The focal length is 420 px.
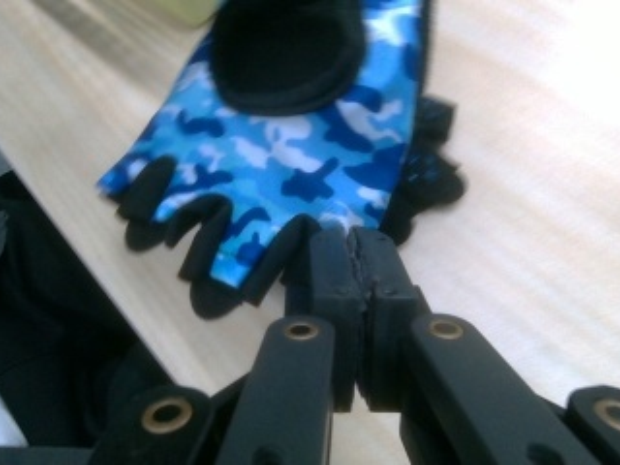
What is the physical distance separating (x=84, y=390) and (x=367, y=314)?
0.803 feet

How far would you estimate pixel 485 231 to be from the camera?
0.15 meters

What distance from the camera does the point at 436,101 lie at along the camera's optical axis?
6.78 inches

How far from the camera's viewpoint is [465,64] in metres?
0.19

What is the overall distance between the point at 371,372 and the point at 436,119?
0.12m

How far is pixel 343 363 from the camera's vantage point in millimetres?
75

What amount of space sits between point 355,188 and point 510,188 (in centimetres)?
8.7

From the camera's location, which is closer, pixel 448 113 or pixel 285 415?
pixel 285 415

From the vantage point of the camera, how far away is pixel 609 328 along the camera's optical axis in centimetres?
13.5

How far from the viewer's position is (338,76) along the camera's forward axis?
0.11m

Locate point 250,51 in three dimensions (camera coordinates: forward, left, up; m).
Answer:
(0.123, 0.017, 0.053)

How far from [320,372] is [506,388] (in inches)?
0.98

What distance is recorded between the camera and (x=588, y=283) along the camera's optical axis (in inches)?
5.59

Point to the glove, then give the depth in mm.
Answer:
(305, 146), 118 mm

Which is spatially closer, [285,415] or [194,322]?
[285,415]

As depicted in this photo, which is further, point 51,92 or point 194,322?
point 51,92

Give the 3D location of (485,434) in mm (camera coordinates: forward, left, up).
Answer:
(48, -20, -23)

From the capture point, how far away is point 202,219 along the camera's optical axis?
0.12m
